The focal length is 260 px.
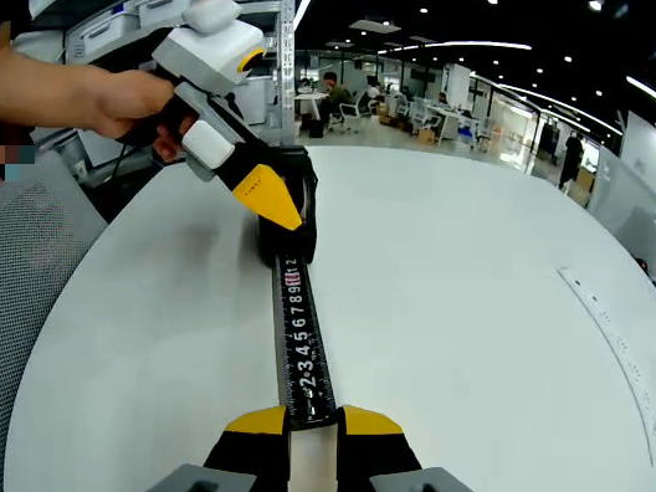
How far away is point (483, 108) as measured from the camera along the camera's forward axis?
14.044ft

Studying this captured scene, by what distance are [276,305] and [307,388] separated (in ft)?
0.23

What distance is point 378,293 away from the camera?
0.19m

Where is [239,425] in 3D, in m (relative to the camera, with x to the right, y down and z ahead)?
(-0.031, 0.063, 0.073)

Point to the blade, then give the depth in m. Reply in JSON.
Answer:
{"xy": [300, 338], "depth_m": 0.138}

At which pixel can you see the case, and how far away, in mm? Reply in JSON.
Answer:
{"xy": [307, 236], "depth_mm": 197}

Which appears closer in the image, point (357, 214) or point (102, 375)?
point (102, 375)

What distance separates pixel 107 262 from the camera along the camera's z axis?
0.669ft

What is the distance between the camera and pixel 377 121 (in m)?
4.67

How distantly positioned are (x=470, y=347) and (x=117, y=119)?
0.30 m

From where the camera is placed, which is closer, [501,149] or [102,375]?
[102,375]

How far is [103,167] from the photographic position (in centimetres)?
88.5

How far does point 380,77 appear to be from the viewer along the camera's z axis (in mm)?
4781

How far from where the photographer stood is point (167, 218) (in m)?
0.28

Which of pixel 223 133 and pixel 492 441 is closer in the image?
pixel 492 441

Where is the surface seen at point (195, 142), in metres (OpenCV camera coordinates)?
(-0.085, -0.070, 0.147)

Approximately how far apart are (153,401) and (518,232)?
1.404 ft

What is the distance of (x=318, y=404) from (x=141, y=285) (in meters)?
0.18

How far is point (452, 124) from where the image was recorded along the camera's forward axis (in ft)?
12.78
